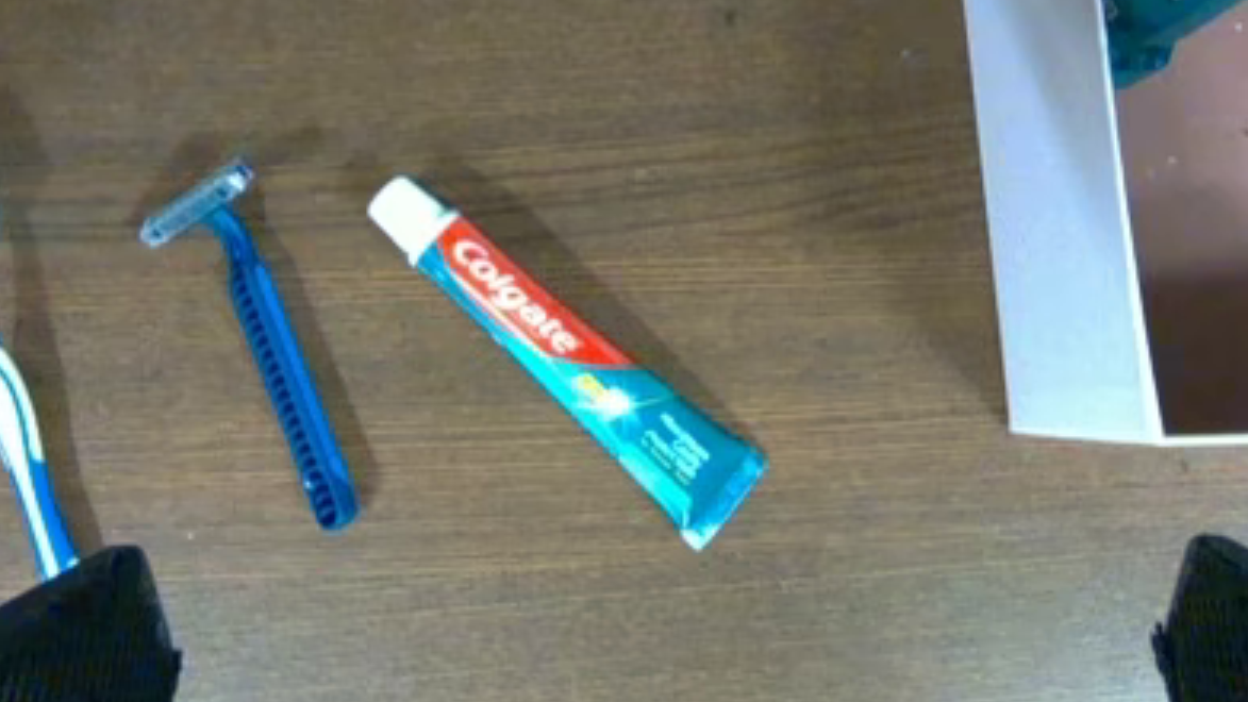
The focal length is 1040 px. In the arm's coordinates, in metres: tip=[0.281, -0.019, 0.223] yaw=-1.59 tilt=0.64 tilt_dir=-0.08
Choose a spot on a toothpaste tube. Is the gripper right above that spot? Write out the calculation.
Toothpaste tube: pixel (684, 457)
Spot straight below the gripper: (640, 480)
Error right in the image ≈ 0.013 m
Error up in the image ≈ 0.006 m
Image right, in the arm's axes = (cos(yaw), sin(yaw)) = (cos(-1.59), sin(-1.59)) = (-0.019, -1.000)
Image up, in the arm's axes = (-sin(yaw), cos(yaw)) = (1.000, -0.019)
Move = error right × image right + error up × image up = 0.013 × (-0.019, -1.000) + 0.006 × (1.000, -0.019) = (0.006, -0.013) m
Target = tip + move = (0.281, -0.019) + (0.006, -0.013) = (0.287, -0.032) m
Length of the move = √(0.006² + (-0.013)²) = 0.014 m
Lined up (within 0.02 m)? 0.014 < 0.02, so yes
